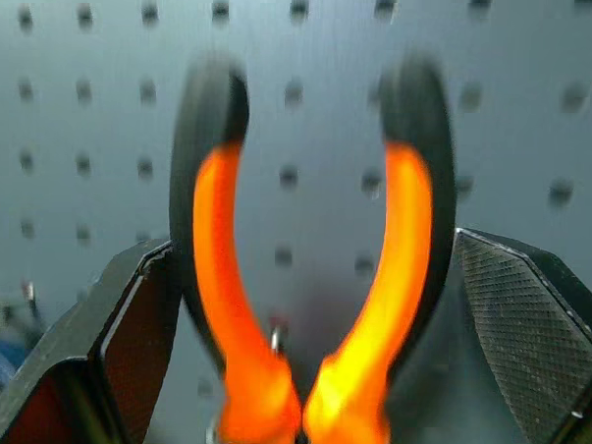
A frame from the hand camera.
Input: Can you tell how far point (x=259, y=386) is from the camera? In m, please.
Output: 0.077 metres
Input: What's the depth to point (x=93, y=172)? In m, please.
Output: 0.143 metres
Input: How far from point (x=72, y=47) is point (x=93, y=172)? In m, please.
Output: 0.047 metres
